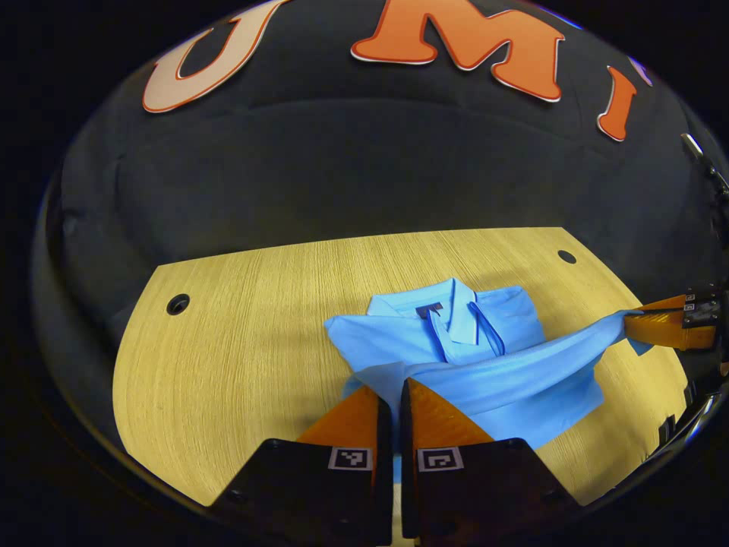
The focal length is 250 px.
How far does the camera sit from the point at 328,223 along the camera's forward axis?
1.543 ft

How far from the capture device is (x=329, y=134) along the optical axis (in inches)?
12.40

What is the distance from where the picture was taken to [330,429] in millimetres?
84

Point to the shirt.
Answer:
(486,371)

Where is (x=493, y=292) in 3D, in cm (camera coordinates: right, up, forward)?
(21.2, -3.6, 36.1)

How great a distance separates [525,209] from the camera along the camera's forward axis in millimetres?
479

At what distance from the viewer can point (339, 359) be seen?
28.8 centimetres

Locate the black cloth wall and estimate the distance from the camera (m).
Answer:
(364, 175), 0.385 m

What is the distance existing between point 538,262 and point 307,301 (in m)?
0.474

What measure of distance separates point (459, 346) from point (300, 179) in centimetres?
38.3

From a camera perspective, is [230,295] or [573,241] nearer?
[230,295]

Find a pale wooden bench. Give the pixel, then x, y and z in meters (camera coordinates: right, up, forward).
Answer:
[234,365], at (-0.182, -0.139, 0.276)

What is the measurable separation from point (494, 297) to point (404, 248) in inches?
8.23

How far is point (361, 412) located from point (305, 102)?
0.405 meters

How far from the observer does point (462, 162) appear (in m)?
0.370

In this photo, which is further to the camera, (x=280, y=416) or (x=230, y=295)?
(x=230, y=295)

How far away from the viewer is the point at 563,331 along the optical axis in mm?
283

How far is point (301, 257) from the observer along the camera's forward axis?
47.0cm

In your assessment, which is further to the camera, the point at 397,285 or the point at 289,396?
the point at 397,285

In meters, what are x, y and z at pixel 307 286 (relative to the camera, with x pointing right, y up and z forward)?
(-0.097, -0.025, 0.402)
